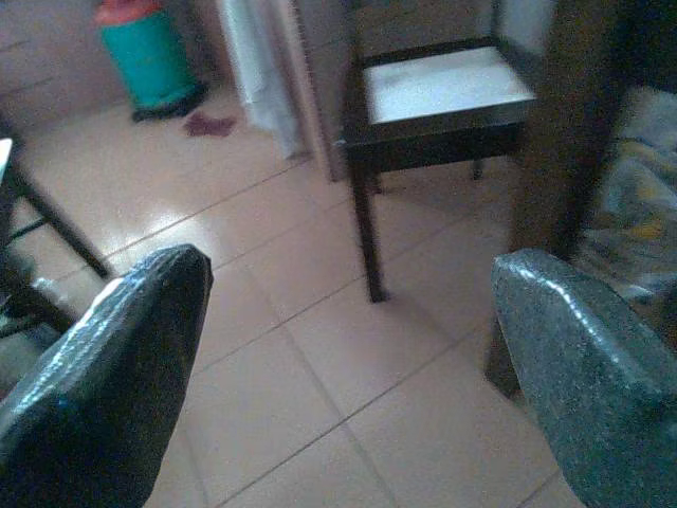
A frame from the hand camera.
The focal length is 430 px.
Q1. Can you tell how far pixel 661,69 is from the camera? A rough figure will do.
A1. 12in

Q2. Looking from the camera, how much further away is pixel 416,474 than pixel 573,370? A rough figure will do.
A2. 26in

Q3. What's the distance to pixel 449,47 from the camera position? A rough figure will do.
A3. 36in

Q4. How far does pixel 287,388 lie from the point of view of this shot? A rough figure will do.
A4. 35in

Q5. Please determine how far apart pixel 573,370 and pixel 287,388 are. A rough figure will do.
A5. 34in

